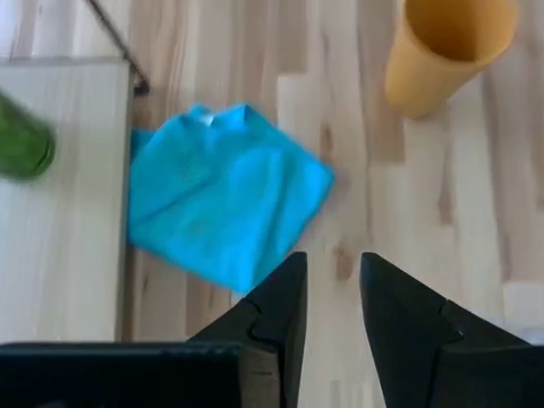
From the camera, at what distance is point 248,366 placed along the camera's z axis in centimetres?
3.8

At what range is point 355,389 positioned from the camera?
0.327 metres

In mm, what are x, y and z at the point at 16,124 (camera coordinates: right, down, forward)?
(-194, -61, 299)

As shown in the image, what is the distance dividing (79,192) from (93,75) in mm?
114

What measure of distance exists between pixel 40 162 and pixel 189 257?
154 mm

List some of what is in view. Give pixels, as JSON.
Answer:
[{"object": "orange cup", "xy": [447, 51]}]

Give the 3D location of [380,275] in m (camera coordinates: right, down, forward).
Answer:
(0.026, 0.017, 0.087)

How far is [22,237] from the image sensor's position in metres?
0.336

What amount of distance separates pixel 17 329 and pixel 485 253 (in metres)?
0.420

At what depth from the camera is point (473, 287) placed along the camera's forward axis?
335 mm

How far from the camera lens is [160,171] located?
359 mm

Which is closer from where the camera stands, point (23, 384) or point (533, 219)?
point (23, 384)

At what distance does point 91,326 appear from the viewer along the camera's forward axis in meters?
0.316

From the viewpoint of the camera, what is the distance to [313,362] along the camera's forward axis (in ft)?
1.103

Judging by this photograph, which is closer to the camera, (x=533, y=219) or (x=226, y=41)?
(x=533, y=219)

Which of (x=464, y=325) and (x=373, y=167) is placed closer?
(x=464, y=325)

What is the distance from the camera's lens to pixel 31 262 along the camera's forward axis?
0.330 metres

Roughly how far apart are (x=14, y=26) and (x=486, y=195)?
0.533 metres
